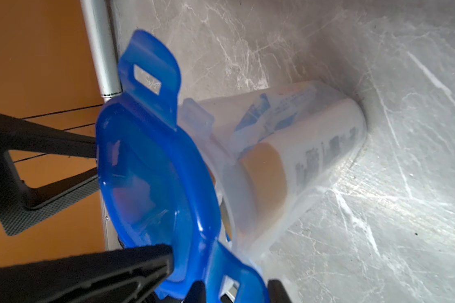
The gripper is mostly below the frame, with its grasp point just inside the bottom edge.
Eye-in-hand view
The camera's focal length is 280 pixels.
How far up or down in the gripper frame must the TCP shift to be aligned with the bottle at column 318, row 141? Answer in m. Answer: 0.021 meters up
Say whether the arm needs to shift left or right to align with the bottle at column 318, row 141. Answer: Right
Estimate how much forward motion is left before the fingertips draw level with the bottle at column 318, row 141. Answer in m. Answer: Approximately 0.067 meters
